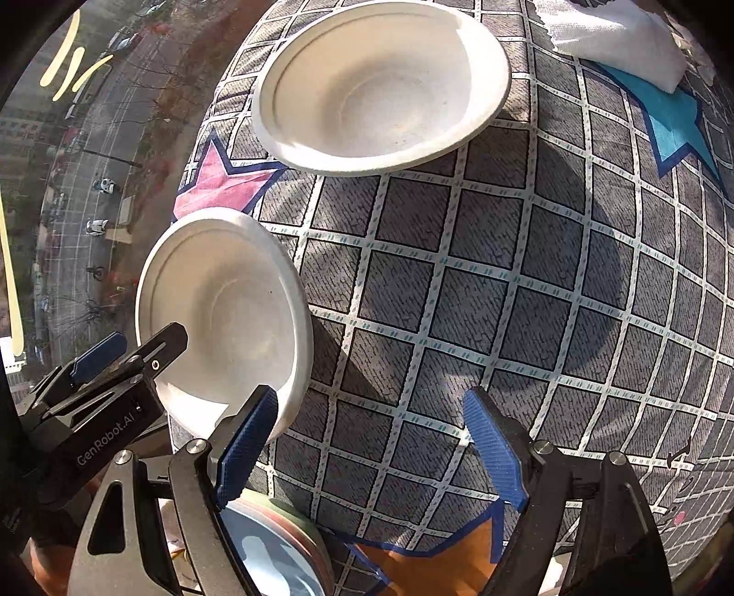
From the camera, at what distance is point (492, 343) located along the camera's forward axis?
0.447 feet

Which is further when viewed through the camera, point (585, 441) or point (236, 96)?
point (236, 96)

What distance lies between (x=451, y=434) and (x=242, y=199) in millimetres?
201

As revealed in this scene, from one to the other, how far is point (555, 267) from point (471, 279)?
0.048 meters

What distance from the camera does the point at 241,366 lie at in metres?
0.165

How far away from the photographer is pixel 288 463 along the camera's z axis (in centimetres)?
17.9

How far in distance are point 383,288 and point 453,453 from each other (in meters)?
0.105

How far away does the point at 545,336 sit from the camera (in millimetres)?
129

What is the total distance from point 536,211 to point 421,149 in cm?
7.6

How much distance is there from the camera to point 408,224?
145mm

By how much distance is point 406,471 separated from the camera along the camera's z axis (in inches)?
6.11

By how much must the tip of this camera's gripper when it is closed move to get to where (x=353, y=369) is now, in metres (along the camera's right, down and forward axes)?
(-0.010, -0.004, 0.029)

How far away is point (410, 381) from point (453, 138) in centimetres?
12.1

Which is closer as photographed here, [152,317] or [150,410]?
[150,410]

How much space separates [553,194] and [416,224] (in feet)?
0.267

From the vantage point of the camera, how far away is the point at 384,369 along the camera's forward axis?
0.154 metres

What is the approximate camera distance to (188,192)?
18.4 centimetres

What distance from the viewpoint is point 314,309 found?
0.162 metres

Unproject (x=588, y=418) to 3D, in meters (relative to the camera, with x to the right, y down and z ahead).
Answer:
(0.132, 0.064, 0.122)

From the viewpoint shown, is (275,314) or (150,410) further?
(275,314)

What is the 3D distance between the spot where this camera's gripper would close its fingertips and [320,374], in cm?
4.6

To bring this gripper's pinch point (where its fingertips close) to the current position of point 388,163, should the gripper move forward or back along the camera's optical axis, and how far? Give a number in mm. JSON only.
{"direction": "back", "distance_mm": 33}

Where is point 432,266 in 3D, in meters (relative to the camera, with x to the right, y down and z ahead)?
(0.033, -0.024, 0.143)

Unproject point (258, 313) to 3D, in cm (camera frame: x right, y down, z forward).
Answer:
(-6.7, 0.1, 16.3)

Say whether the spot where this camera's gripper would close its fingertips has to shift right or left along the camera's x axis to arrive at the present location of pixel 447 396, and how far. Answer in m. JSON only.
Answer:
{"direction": "right", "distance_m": 0.042}
